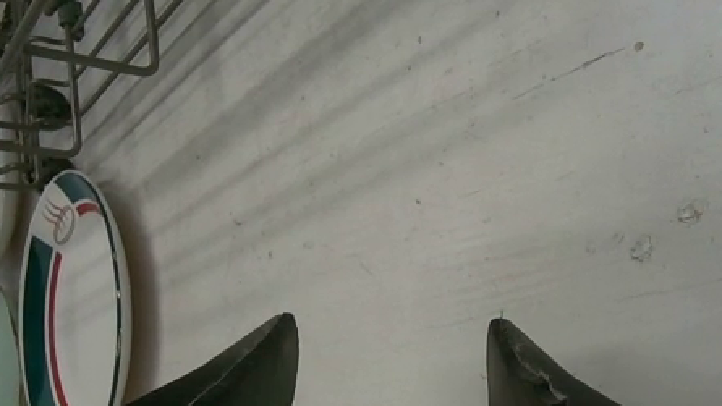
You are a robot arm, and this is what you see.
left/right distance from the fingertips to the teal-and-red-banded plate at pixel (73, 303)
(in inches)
left 9.7 inches
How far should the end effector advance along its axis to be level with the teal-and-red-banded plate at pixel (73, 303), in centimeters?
approximately 18.5 centimeters
